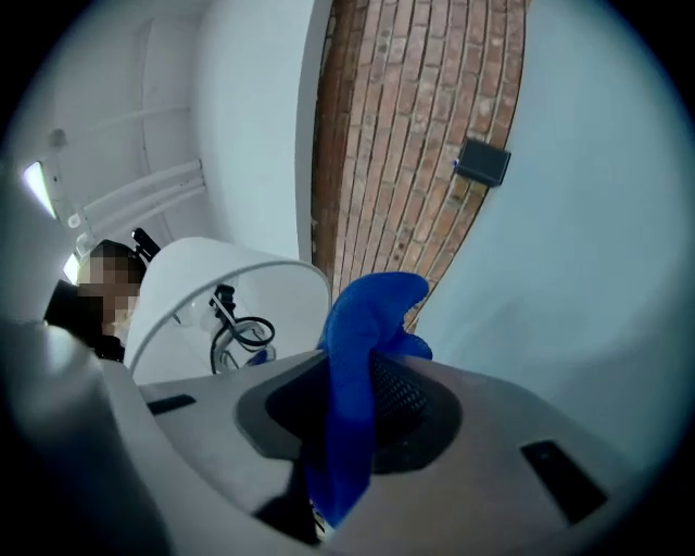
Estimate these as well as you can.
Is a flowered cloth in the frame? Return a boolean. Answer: false
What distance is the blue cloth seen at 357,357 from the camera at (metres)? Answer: 0.099 metres
